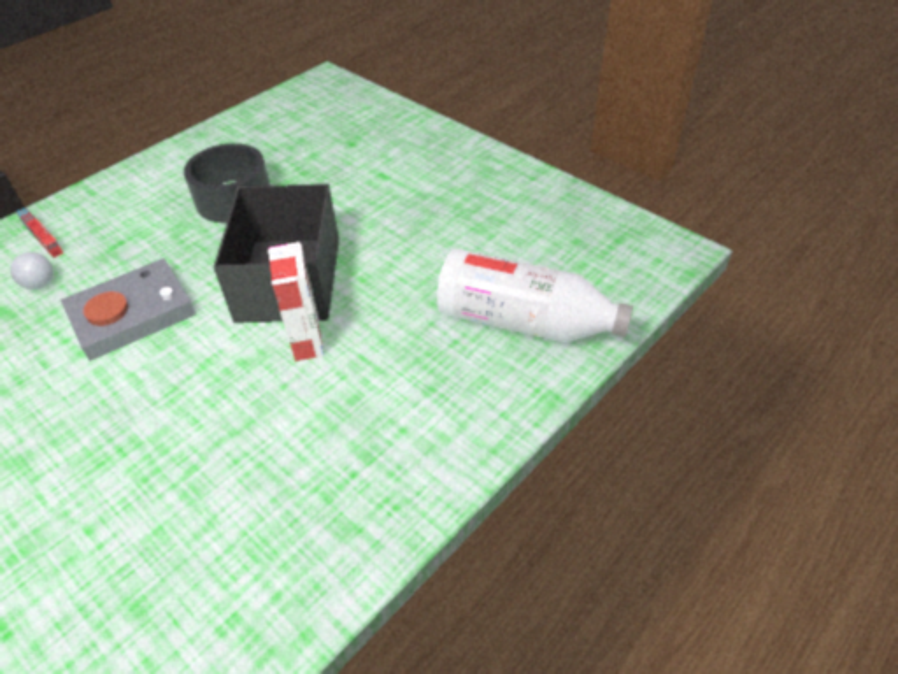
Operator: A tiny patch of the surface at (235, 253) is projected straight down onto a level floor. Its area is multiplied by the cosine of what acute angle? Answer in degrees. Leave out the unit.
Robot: 90
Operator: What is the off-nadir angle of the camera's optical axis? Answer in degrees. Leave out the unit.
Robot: 42
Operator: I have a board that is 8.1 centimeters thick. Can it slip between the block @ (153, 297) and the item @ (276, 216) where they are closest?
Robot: Nope.
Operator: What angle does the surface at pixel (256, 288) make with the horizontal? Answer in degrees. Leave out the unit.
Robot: 90
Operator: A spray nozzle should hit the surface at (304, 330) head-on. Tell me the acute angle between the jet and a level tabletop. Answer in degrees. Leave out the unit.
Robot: 0
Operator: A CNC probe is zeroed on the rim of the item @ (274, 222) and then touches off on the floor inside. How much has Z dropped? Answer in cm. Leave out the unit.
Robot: 7.3
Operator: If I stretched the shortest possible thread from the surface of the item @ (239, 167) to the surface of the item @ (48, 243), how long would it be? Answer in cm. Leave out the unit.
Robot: 14.9
